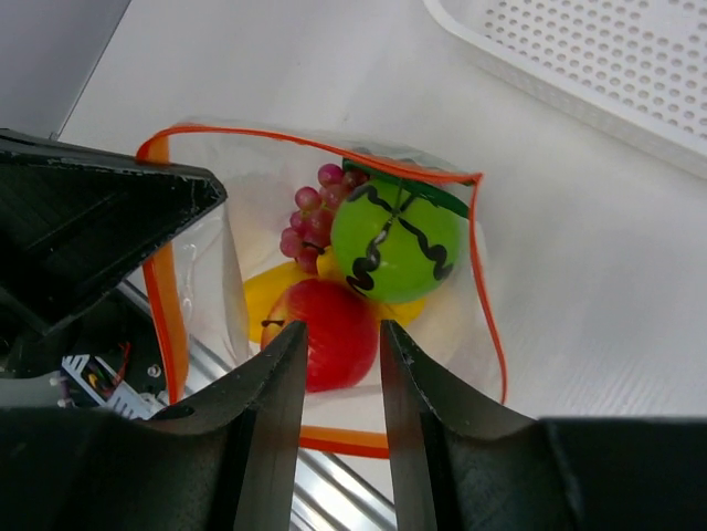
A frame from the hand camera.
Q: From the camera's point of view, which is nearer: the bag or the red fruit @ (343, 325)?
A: red fruit
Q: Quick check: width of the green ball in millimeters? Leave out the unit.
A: 78
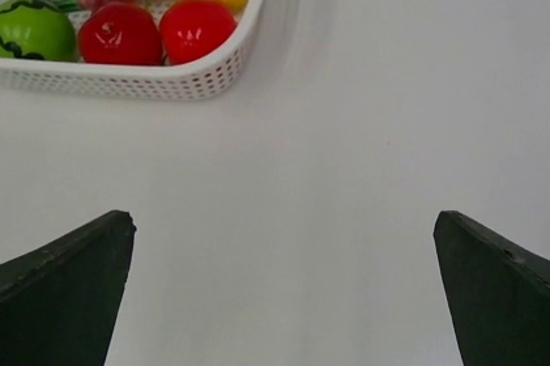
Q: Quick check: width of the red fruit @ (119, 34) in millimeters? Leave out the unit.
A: 72
